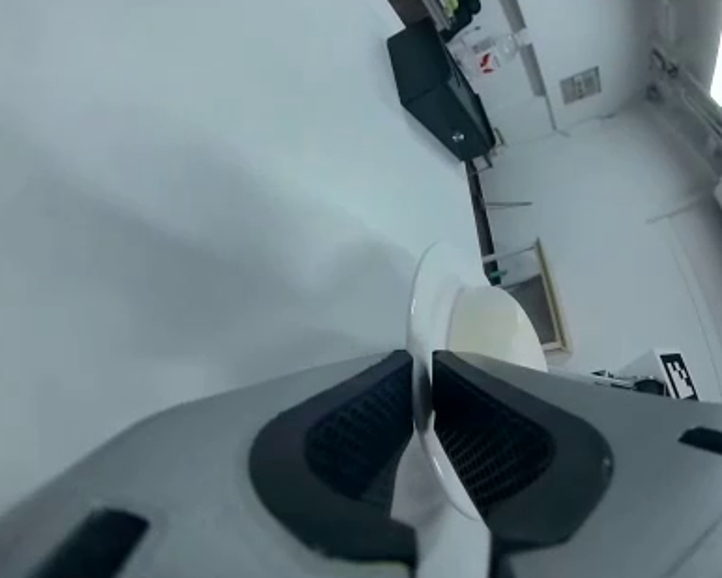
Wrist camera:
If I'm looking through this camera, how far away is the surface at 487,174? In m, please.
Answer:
The surface at 487,174 sits about 3.606 m away.
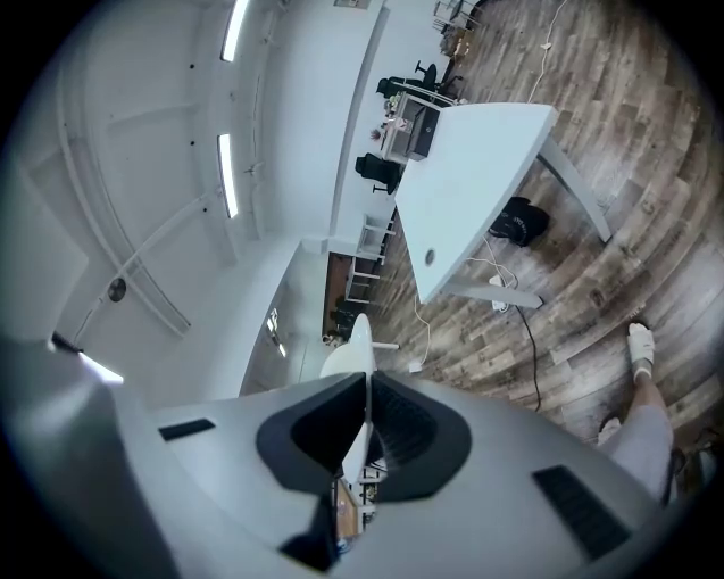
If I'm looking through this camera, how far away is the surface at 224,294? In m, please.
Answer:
The surface at 224,294 sits about 2.704 m away.
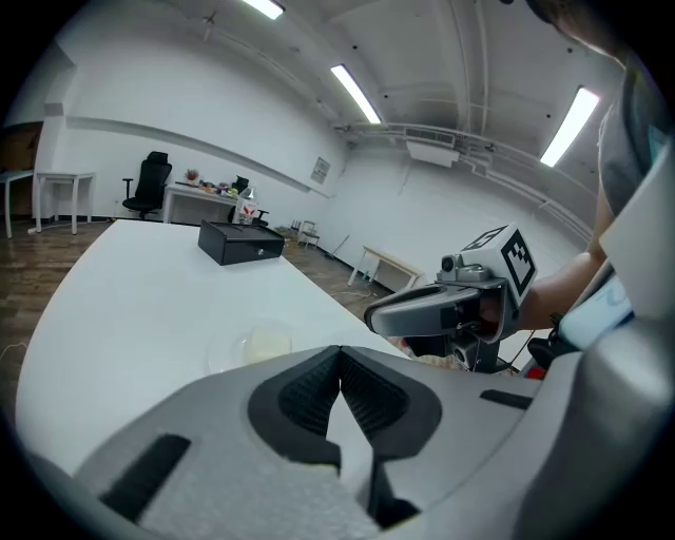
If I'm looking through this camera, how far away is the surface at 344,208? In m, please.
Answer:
The surface at 344,208 sits about 3.913 m away.
